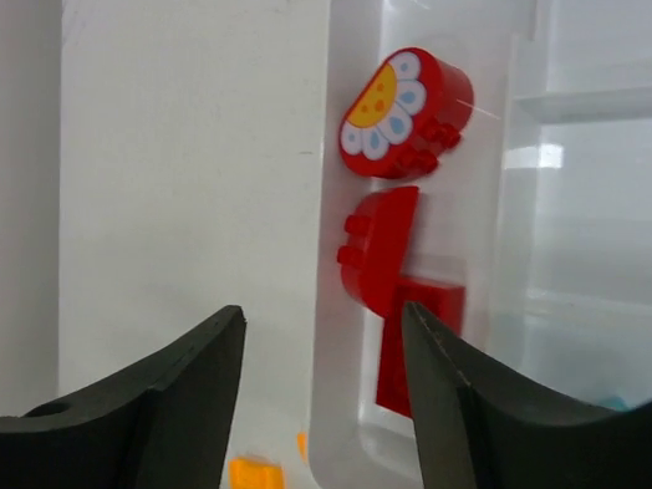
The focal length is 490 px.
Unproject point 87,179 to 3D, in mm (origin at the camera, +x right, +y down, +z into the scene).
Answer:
(-246, -67, 513)

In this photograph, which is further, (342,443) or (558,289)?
(342,443)

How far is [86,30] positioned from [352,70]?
1.309ft

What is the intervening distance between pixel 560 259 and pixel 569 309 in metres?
0.021

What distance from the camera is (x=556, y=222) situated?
201 millimetres

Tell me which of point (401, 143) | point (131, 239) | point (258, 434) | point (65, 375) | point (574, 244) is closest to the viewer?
point (574, 244)

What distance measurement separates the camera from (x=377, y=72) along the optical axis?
22.6 centimetres

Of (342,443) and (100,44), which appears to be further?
(100,44)

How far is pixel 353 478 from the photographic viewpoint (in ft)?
0.812

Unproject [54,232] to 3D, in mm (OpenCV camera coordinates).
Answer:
(-348, -16, 634)

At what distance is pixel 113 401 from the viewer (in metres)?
0.079

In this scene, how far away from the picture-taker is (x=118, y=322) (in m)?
0.470

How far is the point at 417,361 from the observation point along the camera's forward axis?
12.1cm

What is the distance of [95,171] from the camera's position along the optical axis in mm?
502

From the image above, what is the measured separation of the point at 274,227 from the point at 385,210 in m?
0.113

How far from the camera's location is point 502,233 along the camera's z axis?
0.185 meters

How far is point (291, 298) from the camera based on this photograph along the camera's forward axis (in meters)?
0.312

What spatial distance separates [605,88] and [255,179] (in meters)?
0.215

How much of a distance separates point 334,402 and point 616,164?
0.172 metres

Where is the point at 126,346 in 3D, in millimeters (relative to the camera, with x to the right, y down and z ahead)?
(-186, 96, 461)

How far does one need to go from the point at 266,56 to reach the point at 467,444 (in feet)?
0.992

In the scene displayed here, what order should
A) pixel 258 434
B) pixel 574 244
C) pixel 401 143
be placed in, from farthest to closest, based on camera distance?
pixel 258 434 > pixel 401 143 > pixel 574 244

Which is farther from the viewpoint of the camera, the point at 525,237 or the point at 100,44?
the point at 100,44
